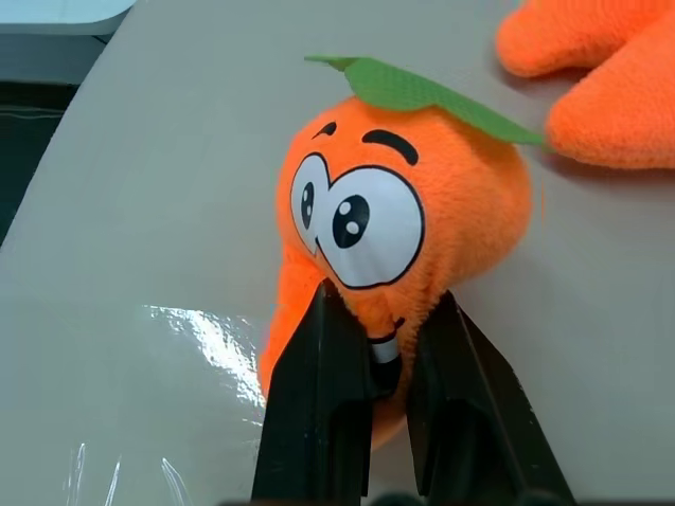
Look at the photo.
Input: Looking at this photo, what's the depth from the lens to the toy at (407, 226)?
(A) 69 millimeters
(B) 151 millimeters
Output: (A)
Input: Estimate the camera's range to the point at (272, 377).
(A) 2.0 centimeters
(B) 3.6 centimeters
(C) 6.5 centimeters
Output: (C)
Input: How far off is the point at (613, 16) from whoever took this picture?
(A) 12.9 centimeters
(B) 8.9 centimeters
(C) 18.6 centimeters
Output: (A)
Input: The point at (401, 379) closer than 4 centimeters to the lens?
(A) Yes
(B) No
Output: (B)
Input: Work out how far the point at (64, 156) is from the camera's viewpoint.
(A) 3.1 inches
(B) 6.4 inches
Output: (B)
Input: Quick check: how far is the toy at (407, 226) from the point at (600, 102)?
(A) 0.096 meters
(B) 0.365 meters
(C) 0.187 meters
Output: (A)
